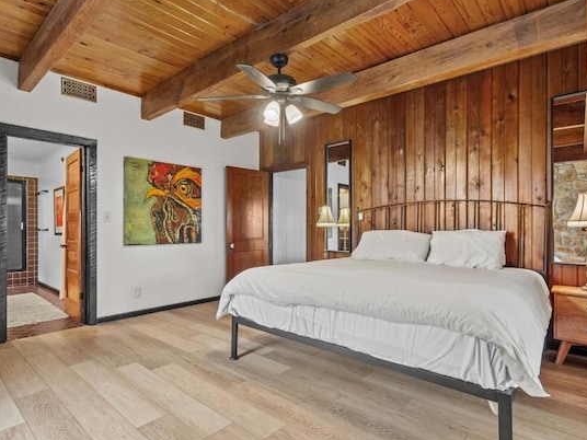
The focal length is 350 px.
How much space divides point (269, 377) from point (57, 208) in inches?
208

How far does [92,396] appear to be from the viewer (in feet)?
7.48

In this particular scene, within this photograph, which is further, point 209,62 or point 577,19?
point 209,62

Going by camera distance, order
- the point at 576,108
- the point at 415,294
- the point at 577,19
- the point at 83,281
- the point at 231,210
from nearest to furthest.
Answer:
the point at 415,294 → the point at 577,19 → the point at 576,108 → the point at 83,281 → the point at 231,210

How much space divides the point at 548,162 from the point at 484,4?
161cm

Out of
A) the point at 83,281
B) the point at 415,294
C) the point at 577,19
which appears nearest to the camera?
the point at 415,294

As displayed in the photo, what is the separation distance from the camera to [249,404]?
223cm

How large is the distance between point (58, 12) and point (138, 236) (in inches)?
101

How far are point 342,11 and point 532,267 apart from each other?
2.97m

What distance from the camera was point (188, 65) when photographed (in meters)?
3.67

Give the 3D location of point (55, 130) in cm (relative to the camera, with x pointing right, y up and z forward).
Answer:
(-261, 98, 369)

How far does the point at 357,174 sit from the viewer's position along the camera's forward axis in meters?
4.76

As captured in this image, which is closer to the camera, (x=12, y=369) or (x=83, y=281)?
(x=12, y=369)

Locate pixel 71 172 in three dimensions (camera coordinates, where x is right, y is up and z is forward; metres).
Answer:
(-2.85, 0.61, 4.33)

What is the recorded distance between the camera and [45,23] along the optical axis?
2776 millimetres

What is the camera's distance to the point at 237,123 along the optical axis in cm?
518

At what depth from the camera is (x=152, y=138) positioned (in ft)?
15.0

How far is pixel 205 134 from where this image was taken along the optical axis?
520cm

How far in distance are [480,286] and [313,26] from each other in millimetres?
2134

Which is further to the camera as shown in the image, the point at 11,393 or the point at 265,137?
the point at 265,137

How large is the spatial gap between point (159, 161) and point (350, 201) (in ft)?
8.76

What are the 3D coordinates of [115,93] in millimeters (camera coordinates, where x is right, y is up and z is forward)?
(-2203, 1563, 4192)

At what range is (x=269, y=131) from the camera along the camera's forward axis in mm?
5741
